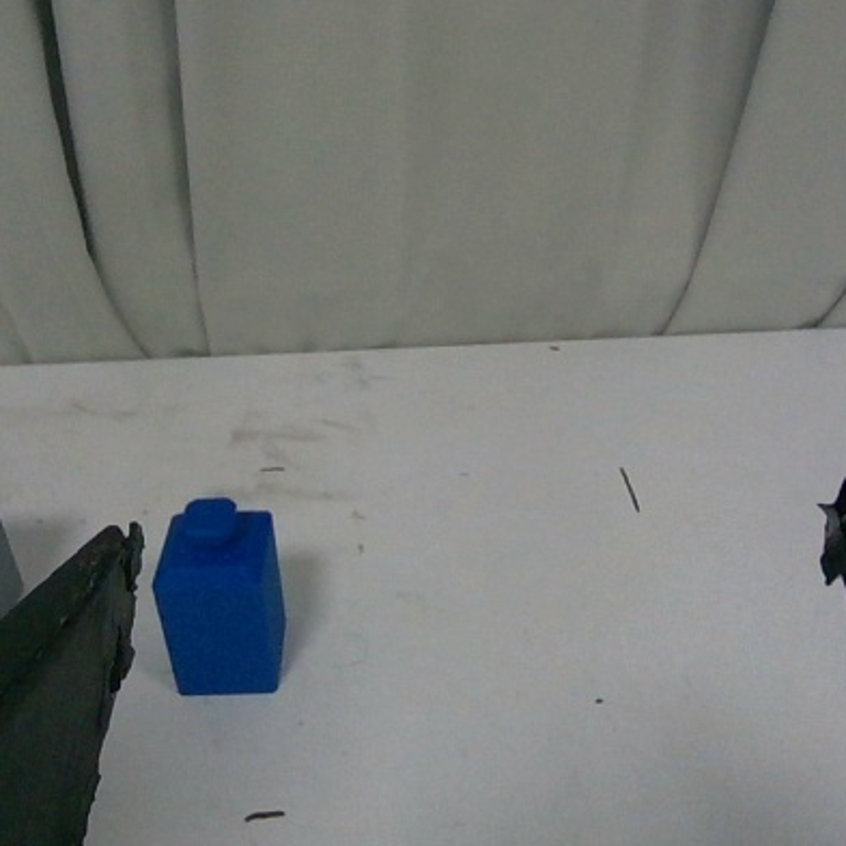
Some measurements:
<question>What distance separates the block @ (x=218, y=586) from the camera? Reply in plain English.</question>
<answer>The camera is separated from the block @ (x=218, y=586) by 0.345 meters.</answer>
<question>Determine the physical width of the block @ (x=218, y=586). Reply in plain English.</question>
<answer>The estimated width of the block @ (x=218, y=586) is 0.052 meters.</answer>
